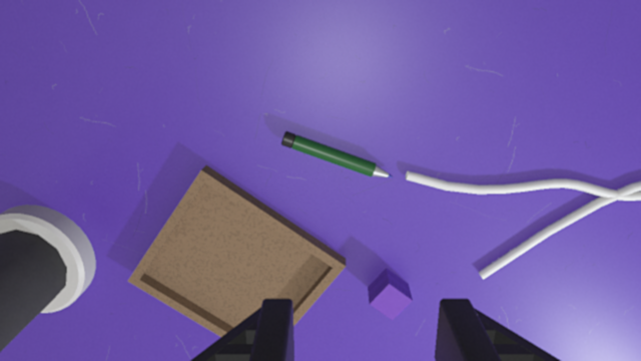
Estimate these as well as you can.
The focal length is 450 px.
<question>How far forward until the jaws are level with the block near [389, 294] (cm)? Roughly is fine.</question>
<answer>Moving straight along its axis, the tool tip reaches the level of the block near [389, 294] after 20 cm.</answer>
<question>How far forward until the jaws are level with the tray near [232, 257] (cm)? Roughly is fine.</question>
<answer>Moving straight along its axis, the tool tip reaches the level of the tray near [232, 257] after 22 cm.</answer>
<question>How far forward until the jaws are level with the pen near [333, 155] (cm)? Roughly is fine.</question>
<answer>Moving straight along its axis, the tool tip reaches the level of the pen near [333, 155] after 21 cm.</answer>
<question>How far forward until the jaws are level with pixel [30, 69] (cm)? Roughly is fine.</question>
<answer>Moving straight along its axis, the tool tip reaches the level of pixel [30, 69] after 23 cm.</answer>
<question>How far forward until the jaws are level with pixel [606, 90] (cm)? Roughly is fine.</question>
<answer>Moving straight along its axis, the tool tip reaches the level of pixel [606, 90] after 21 cm.</answer>
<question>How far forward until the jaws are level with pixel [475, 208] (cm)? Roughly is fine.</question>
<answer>Moving straight along its axis, the tool tip reaches the level of pixel [475, 208] after 22 cm.</answer>
